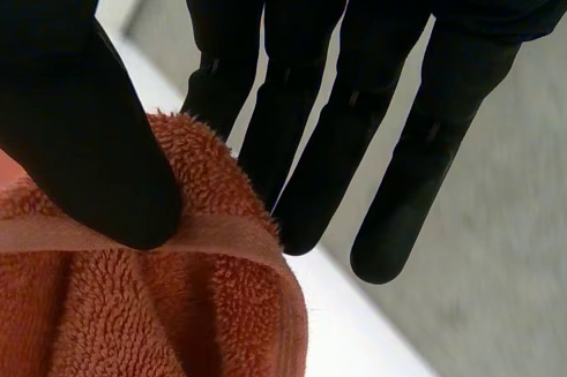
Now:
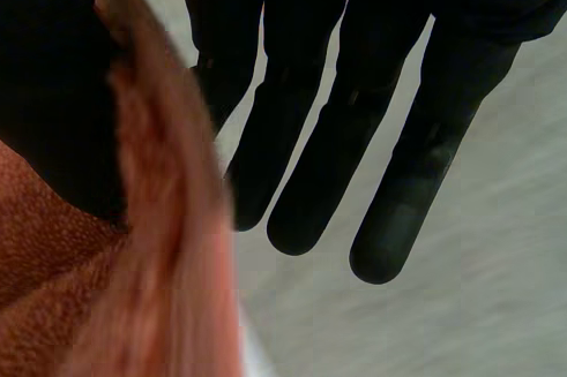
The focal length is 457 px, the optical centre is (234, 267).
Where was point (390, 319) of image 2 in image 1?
[484, 229]
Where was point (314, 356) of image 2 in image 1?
[413, 279]
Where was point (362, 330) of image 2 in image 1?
[457, 244]
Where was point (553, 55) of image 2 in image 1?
out of view
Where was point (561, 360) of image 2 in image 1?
out of view
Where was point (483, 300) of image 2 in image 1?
out of view
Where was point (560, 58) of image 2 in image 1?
out of view
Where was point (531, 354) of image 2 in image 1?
out of view
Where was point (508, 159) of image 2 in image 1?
out of view
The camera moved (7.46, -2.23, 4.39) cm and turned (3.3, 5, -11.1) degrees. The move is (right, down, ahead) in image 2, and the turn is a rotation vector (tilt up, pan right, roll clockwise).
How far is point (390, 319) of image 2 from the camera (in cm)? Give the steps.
Same point in image 1: (484, 229)
Lens distortion: small
Without the rotation = (484, 229) rotated by (-3.3, -5, 11.1) degrees = (435, 299)
Parallax in x = 435 - 390 = 45 px
Pixels from centre = 435 - 234 = 201 px
Depth = (focal length * move right - pixels from centre * move ahead) / parallax = (457 * 7.46 - 201 * 4.39) / 45 = (3409.22 - 882.39) / 45 = 2526.83 / 45 = 56.2 cm
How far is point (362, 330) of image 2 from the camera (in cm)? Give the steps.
Same point in image 1: (457, 244)
Lens distortion: small
Without the rotation = (457, 244) rotated by (-3.3, -5, 11.1) degrees = (408, 309)
Parallax in x = 408 - 362 = 46 px
Pixels from centre = 408 - 234 = 174 px
Depth = (focal length * move right - pixels from centre * move ahead) / parallax = (457 * 7.46 - 174 * 4.39) / 46 = (3409.22 - 763.86) / 46 = 2645.36 / 46 = 57.5 cm
